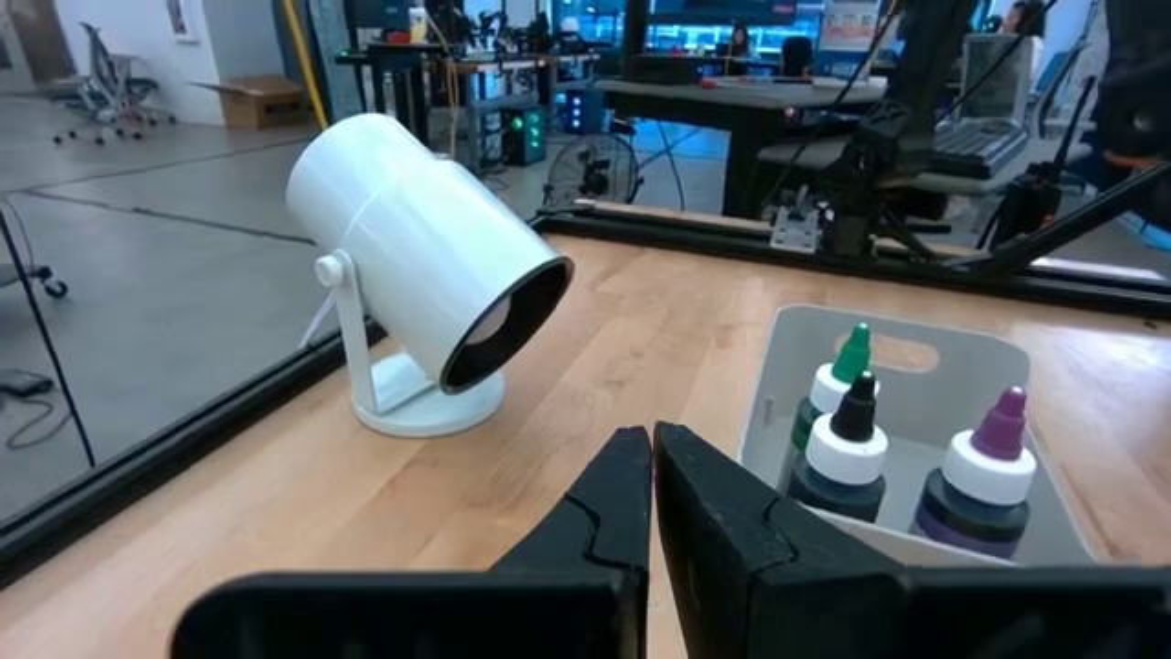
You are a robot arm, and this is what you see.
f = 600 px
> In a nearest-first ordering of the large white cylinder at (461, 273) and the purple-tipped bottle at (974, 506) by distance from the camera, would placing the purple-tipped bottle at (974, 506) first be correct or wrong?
Correct.
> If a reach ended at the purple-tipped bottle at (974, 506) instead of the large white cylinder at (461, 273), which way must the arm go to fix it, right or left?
Left.
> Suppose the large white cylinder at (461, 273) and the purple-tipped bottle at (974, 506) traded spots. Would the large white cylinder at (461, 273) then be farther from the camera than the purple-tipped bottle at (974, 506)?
No.
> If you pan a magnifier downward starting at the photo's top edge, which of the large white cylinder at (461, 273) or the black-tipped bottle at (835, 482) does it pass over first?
The large white cylinder.
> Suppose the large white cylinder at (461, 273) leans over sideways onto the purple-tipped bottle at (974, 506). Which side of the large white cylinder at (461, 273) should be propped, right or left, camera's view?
Right.
